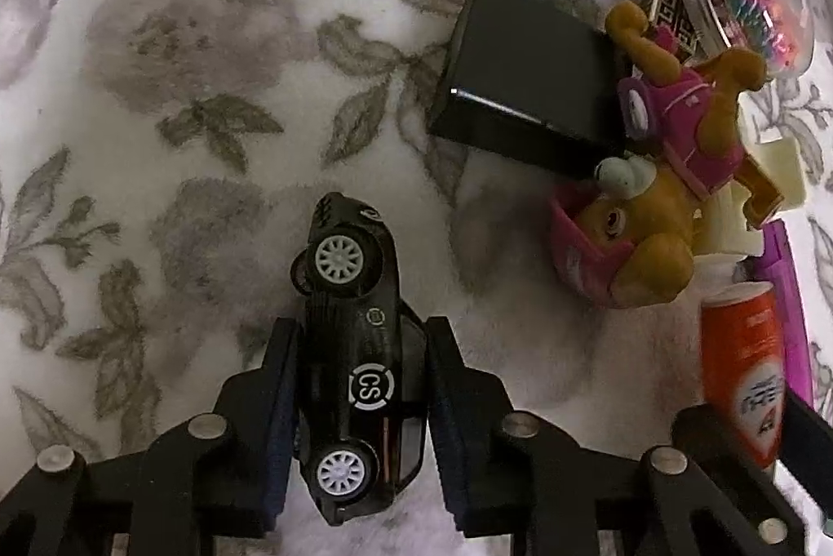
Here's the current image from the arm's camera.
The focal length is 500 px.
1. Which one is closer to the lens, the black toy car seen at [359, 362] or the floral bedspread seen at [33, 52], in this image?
the black toy car
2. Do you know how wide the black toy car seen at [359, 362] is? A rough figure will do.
about 3 centimeters
